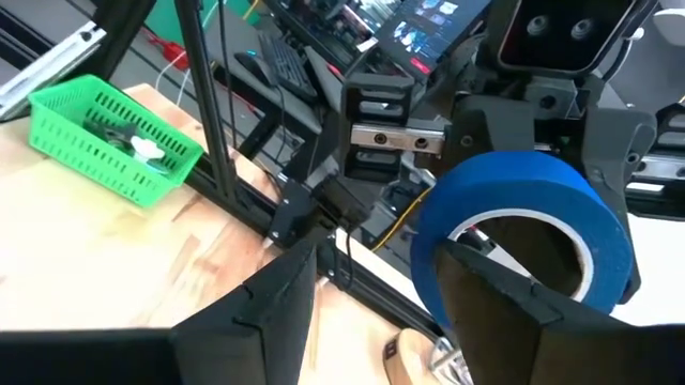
I need to know whether the blue tape roll at pixel [519, 181] is less than 0.1 metres from the hand's fingertips. Answer: yes
